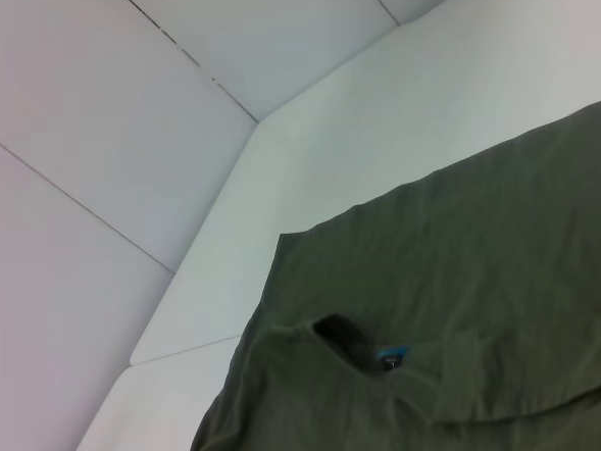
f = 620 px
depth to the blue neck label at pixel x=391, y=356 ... 506 millimeters
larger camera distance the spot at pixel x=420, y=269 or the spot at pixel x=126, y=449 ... the spot at pixel x=126, y=449
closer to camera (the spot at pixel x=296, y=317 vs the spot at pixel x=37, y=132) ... the spot at pixel x=296, y=317
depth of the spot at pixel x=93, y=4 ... 1144 millimeters
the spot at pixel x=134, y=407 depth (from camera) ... 856 millimeters
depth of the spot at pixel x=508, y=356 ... 414 millimeters
